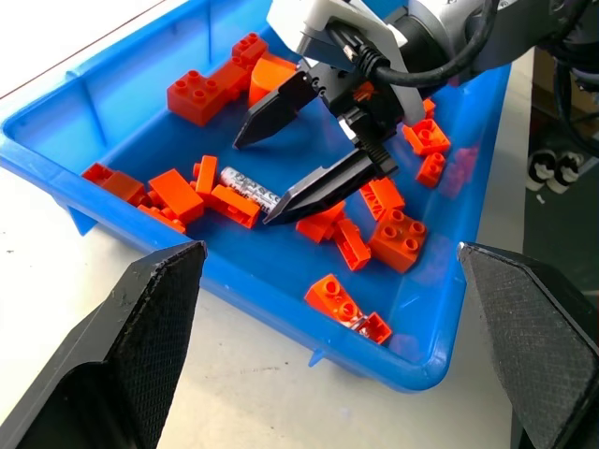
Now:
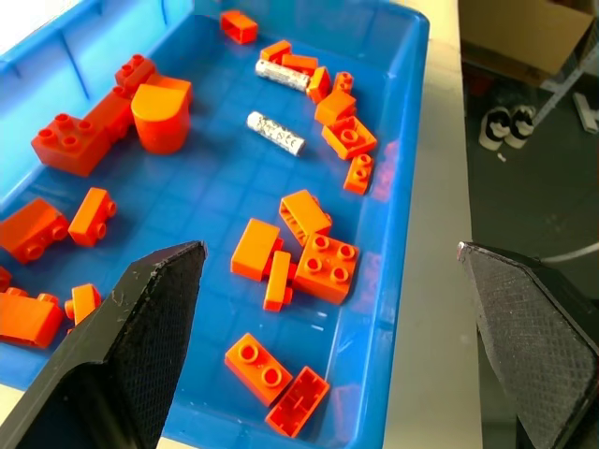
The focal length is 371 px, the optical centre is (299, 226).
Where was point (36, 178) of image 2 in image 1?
[163, 119]
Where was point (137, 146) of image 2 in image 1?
[242, 109]
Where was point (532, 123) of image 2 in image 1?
[577, 170]
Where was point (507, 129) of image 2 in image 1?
[551, 172]
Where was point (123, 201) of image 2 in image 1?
[230, 152]
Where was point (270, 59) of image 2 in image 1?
hidden
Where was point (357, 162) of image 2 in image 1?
[431, 158]
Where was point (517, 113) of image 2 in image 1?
[564, 159]
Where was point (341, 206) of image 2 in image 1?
[413, 192]
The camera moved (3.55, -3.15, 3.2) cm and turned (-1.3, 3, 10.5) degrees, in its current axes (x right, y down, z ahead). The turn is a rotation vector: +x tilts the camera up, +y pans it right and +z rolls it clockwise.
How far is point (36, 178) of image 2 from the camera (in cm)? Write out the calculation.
Same point in image 1: (163, 119)
Lens distortion: small
With the camera's turn undone = (163, 119) rotated by (1.3, -3, -10.5) degrees = (121, 137)
Shift in x = 121 - 36 = 85 px
Pixels from centre = 121 - 299 = -178 px
Depth = (focal length * move right - pixels from centre * move ahead) / shift = (371 * 3.55 - (-178) * 3.2) / 85 = (1317.05 - (-569.6)) / 85 = 1886.65 / 85 = 22.2 cm
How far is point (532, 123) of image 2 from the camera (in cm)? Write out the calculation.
Same point in image 1: (577, 170)
Lens distortion: too large to triangulate
Depth by eye: about 138.8 cm
